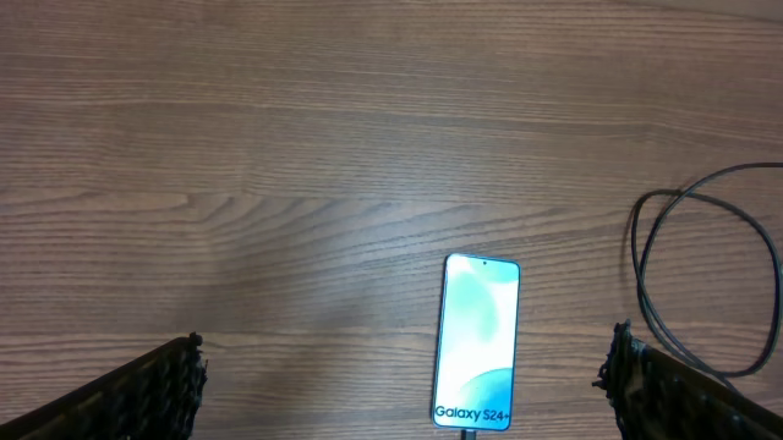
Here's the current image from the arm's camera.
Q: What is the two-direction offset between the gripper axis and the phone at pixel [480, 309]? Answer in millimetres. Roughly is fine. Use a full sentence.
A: The alignment correction needed for the phone at pixel [480, 309] in the gripper's own frame is 84 millimeters to the right and 171 millimeters down.
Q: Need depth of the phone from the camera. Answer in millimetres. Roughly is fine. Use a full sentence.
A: The image puts the phone at a depth of 379 millimeters.
